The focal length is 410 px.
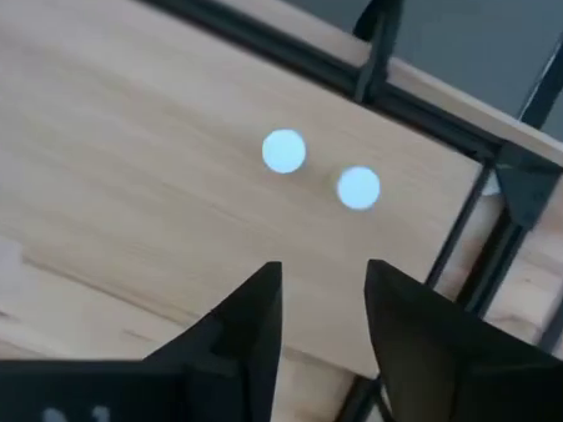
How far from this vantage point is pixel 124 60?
290 millimetres

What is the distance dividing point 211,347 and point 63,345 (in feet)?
1.231

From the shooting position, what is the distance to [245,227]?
314mm

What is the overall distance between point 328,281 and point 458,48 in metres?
0.810

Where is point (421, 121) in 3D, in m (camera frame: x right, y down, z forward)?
(0.115, -0.074, 0.332)

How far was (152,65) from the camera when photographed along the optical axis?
0.956 ft

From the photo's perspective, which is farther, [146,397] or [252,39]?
[252,39]

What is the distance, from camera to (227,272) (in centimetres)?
31.9

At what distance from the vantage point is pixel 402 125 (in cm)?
30.9

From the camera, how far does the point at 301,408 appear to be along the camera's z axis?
0.393m

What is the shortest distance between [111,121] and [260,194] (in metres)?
0.121

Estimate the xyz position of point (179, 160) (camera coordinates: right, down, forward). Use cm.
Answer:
(-7.6, -3.8, 30.3)

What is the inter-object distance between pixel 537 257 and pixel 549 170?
0.285ft

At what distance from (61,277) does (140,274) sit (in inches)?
3.79

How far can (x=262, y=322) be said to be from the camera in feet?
0.235

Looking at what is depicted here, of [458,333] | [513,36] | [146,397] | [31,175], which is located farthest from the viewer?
[513,36]

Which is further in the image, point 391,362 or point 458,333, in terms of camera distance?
point 391,362

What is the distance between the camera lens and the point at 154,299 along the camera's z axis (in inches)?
12.61

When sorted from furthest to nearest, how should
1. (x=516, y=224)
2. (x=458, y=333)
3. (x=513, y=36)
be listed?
(x=513, y=36), (x=516, y=224), (x=458, y=333)

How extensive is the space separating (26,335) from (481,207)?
1.397 feet

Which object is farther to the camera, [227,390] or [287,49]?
[287,49]

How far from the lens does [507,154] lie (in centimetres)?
33.3

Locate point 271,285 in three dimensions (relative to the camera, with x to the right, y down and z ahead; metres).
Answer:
(-0.002, 0.016, 0.088)
